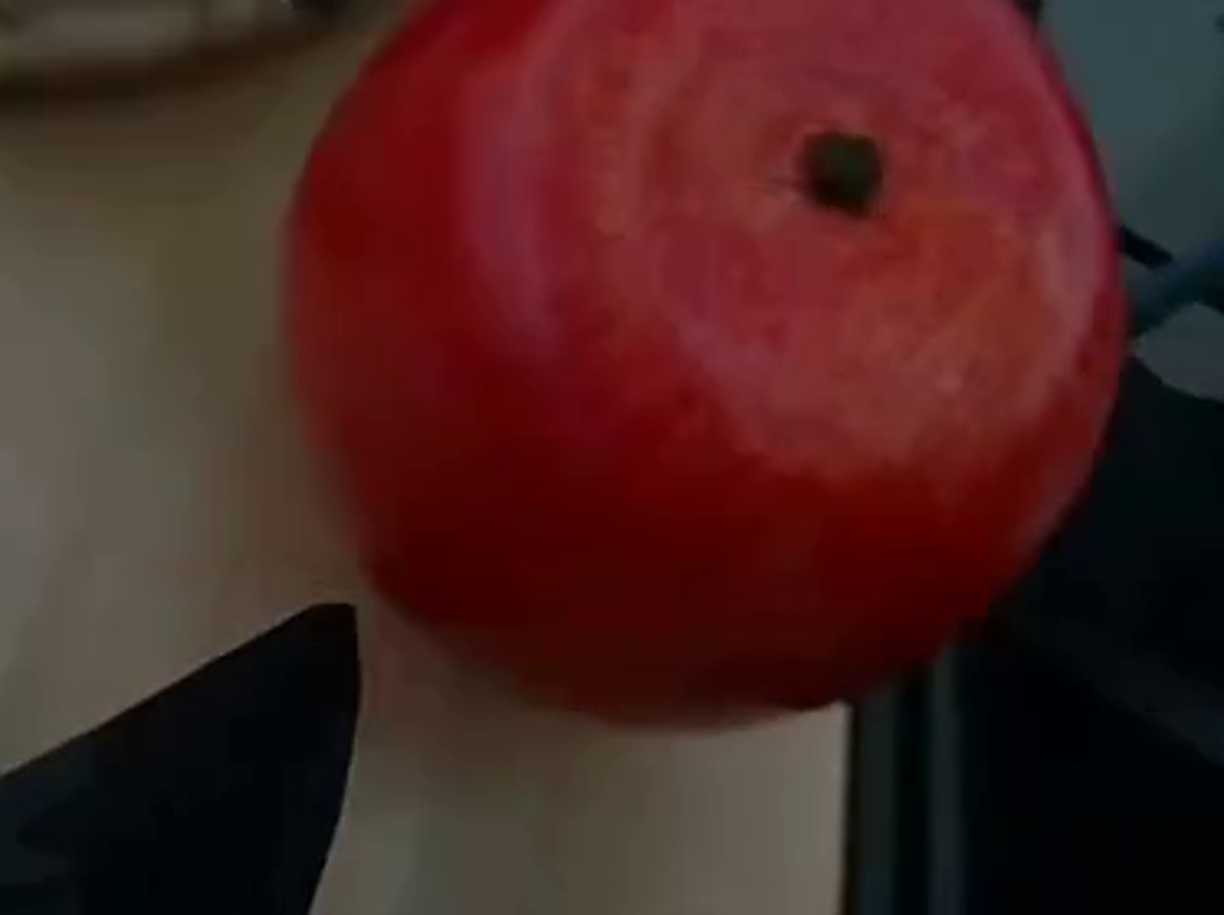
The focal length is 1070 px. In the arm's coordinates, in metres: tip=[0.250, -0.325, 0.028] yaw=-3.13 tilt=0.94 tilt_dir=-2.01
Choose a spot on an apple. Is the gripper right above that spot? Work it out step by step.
Apple: at (707, 290)
Spot straight below the gripper: (673, 658)
Offset right in the picture ~ -0.021 m (as if seen from straight overhead; perspective puts the point's pixel right of the landing spot)
Offset up in the picture ~ 0.016 m
Picture right, in the arm's axes = (cos(yaw), sin(yaw)) = (cos(-3.13), sin(-3.13)) = (-1.000, -0.012)
Picture up, in the arm's axes = (-sin(yaw), cos(yaw)) = (0.012, -1.000)
Move = offset right * picture right + offset up * picture up = -0.021 * (-1.000, -0.012) + 0.016 * (0.012, -1.000) = (0.021, -0.016) m
Target = tip + move = (0.250, -0.325) + (0.021, -0.016) = (0.271, -0.341) m
Distance to move = sqrt(0.021**2 + (-0.016)**2) = 0.026 m
Lined up (within 0.02 m)? 0.026 >= 0.02, so no
